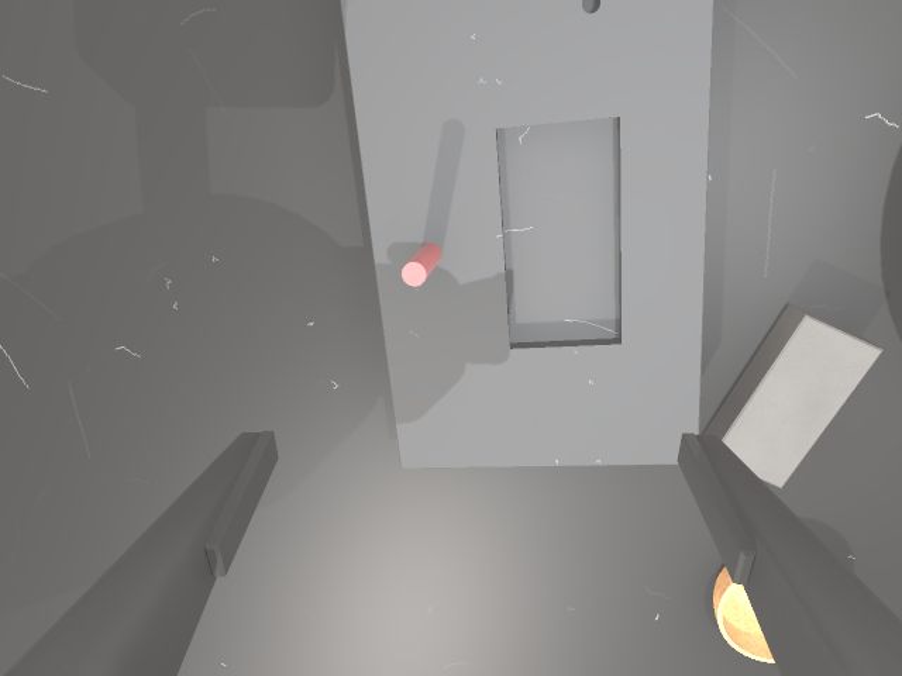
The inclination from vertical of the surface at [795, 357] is 90 deg.
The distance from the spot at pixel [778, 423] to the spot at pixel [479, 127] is 17.4 cm.
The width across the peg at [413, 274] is 0.8 cm.
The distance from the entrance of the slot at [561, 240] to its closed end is 0.8 cm.
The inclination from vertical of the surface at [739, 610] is 90 deg.
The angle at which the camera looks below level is 70 deg.
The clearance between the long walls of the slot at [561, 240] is 4.3 cm.
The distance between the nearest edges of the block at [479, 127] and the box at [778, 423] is 1.3 cm.
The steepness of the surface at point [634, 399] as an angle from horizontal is 0 deg.
